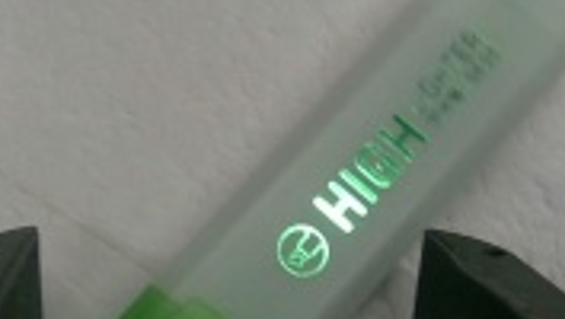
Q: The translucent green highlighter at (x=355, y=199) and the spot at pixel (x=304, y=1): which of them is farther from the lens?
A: The spot at pixel (x=304, y=1), it's more distant.
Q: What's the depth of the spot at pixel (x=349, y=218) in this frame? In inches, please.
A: It's 3.9 in away.
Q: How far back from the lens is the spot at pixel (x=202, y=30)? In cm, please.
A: 12.1 cm from the camera.
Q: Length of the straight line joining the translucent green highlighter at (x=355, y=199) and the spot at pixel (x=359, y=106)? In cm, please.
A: Roughly 1.4 cm in a straight line.
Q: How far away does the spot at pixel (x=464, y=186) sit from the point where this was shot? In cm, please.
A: It's about 12.0 cm away.
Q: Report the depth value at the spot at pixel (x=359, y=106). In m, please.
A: Roughly 0.105 m.
